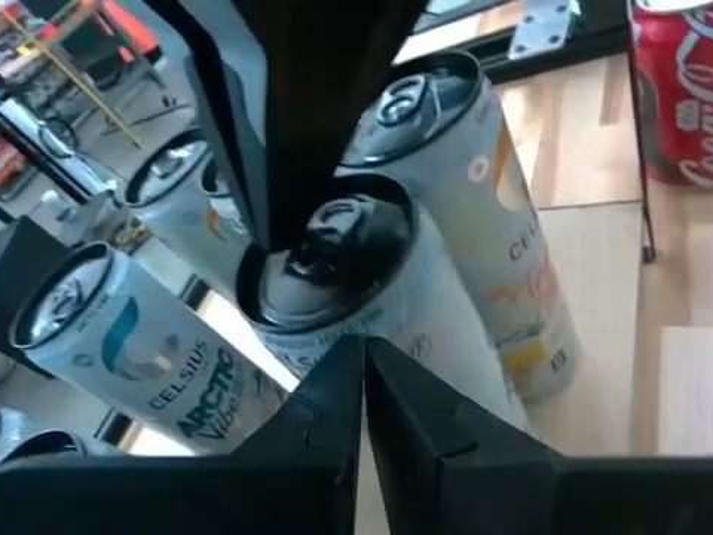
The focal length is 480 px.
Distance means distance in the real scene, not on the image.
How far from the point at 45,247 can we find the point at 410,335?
8.796 ft

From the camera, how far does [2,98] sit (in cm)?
263.9

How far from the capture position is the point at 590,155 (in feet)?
1.249

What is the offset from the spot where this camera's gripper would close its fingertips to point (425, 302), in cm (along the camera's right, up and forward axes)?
(1.5, 1.2, 0.5)

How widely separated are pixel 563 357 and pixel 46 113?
4.040 m

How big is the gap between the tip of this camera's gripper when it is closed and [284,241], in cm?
3.7

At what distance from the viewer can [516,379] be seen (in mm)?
216

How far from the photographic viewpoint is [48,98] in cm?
366.7

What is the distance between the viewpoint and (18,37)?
3.554 metres

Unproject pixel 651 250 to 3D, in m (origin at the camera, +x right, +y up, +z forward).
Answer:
(0.177, 0.010, 0.303)

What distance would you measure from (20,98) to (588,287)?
11.494 feet

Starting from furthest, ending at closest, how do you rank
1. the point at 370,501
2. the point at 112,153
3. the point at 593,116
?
the point at 112,153, the point at 593,116, the point at 370,501

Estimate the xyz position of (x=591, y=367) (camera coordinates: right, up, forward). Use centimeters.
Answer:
(10.9, -4.7, 23.2)

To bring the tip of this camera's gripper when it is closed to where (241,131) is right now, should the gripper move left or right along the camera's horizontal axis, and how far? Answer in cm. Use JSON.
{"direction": "left", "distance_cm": 2.6}

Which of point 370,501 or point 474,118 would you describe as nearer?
point 474,118

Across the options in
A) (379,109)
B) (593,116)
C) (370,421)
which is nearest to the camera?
(370,421)

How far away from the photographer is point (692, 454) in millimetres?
242

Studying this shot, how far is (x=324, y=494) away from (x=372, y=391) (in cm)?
5.7

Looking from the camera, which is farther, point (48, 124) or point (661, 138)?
point (48, 124)

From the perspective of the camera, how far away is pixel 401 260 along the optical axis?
0.364 feet

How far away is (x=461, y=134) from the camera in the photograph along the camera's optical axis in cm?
13.9

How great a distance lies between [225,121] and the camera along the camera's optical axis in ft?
0.358

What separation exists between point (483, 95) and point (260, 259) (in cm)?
8.0

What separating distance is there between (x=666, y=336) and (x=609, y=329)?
0.183ft

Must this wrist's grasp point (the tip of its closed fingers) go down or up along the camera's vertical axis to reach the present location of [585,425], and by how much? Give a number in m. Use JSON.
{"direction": "down", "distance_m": 0.049}

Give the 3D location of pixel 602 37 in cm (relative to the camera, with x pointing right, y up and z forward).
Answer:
(21.4, 20.1, 43.9)

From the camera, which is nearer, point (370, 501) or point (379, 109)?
point (379, 109)
